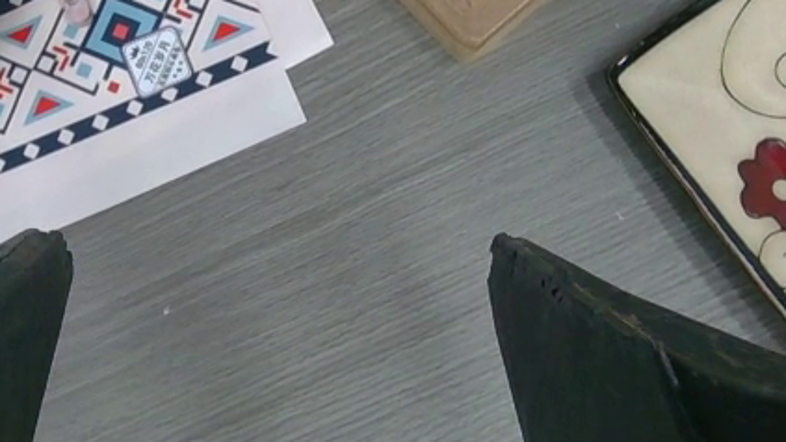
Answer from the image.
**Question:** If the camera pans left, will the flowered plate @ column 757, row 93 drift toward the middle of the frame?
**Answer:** No.

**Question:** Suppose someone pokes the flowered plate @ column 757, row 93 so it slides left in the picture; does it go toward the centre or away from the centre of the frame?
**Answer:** Toward the centre.

